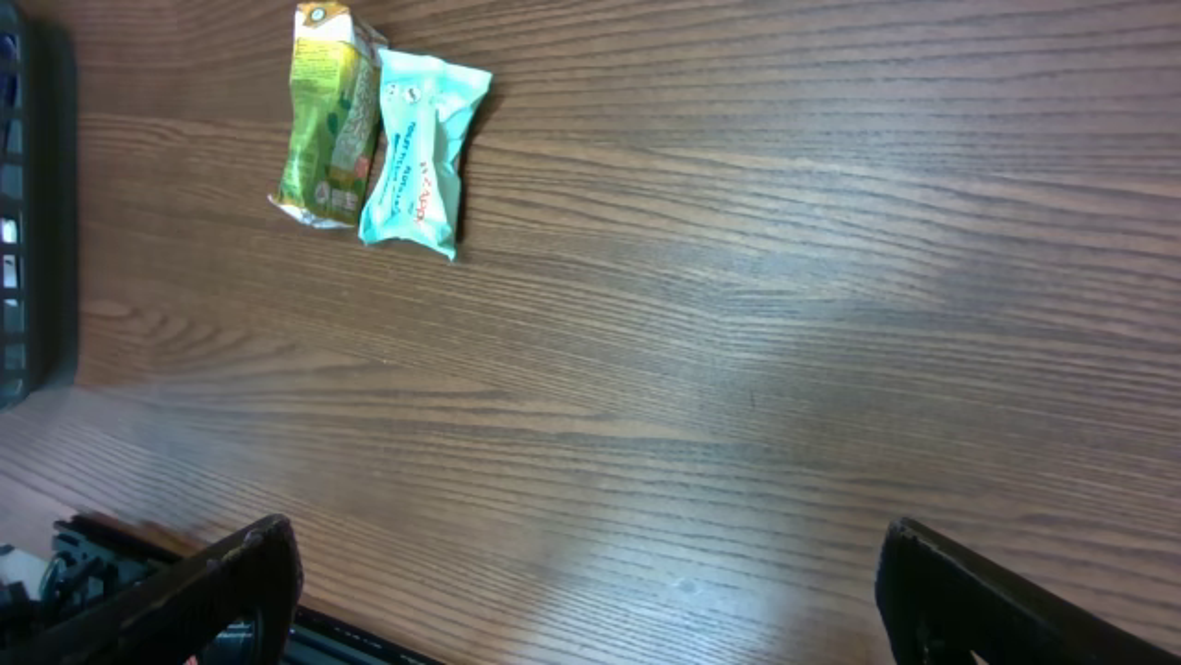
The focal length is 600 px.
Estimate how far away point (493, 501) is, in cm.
40.5
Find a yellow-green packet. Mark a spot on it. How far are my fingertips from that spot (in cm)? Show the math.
Where the fingertips would meet: at (583, 549), depth ≈ 9.5 cm
Yellow-green packet: at (334, 56), depth ≈ 36.4 cm
Forward = object depth − fingertip depth = 36.4 − 9.5 = 26.9 cm
Right of the fingertips ≈ -15.3 cm
Down from the fingertips ≈ -20.2 cm
Distance = √(forward² + right² + down²) = √(26.9² + (-15.3)² + (-20.2)²) = 37.0 cm
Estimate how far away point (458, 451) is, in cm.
41.3
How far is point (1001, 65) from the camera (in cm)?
29.8
